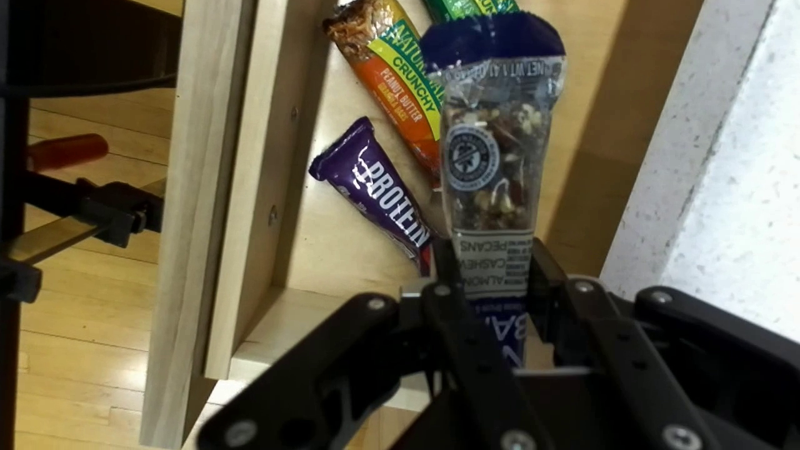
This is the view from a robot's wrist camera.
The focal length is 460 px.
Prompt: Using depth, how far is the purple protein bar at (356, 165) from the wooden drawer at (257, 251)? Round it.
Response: 8 centimeters

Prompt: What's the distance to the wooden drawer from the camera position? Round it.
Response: 24 centimeters

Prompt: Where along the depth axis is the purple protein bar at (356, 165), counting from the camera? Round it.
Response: 28 centimeters

